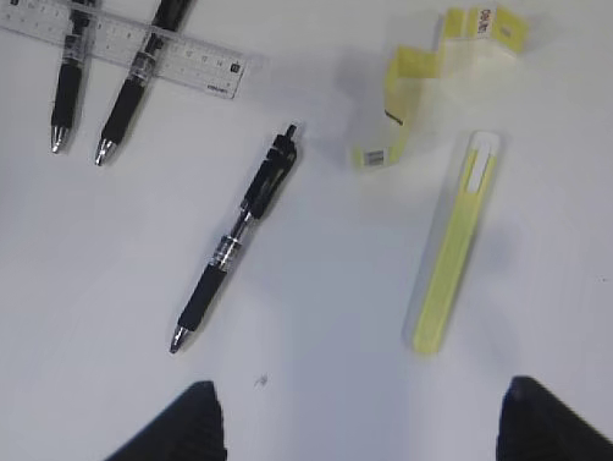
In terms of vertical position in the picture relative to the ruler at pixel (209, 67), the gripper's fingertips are further down.
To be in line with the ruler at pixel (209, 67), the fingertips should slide 3 inches left.
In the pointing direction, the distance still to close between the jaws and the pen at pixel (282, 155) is 9 inches.
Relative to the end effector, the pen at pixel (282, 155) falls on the left.
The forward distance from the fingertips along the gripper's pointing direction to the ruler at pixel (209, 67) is 11 inches.
